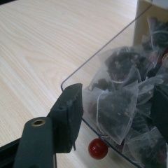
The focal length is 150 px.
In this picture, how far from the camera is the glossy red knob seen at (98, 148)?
~0.128 metres
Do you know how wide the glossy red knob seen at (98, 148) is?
~0.017 metres
